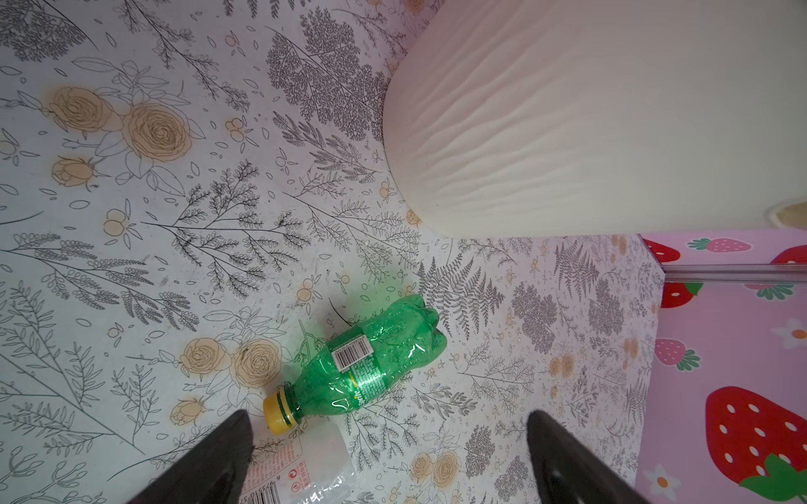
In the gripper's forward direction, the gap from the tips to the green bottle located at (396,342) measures 0.128 m.
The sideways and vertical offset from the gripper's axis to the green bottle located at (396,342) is 0.006 m to the right and 0.076 m down.
